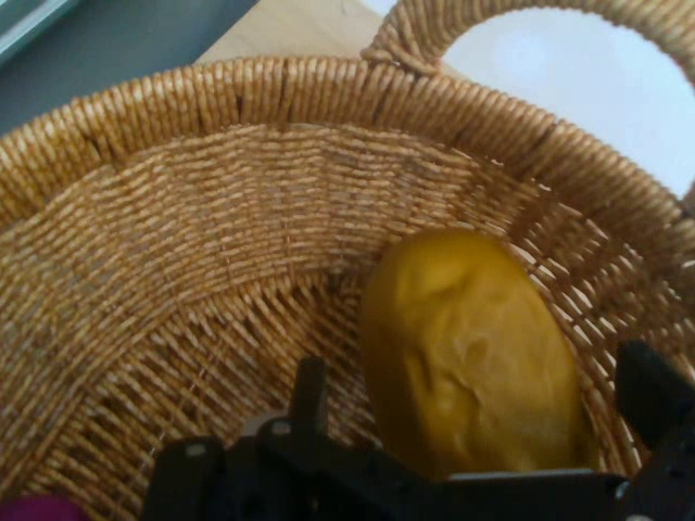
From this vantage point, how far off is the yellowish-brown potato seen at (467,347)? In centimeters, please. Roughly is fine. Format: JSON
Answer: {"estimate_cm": 18}
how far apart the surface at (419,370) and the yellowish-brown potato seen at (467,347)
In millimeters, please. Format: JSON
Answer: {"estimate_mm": 14}
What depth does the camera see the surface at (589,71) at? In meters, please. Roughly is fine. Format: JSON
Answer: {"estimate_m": 0.28}
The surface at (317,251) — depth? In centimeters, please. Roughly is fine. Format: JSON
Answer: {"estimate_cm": 23}
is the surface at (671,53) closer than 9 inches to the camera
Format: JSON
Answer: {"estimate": true}
